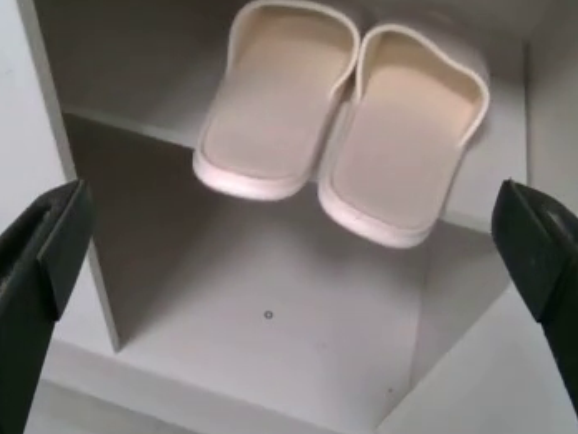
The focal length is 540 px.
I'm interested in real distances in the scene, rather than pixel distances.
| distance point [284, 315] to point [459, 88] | 24.7 cm |
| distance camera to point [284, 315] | 49.6 cm |
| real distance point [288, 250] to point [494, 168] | 24.5 cm |
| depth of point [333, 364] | 47.5 cm |
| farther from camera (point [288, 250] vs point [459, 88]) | Point [288, 250] |
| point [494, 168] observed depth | 33.0 cm |
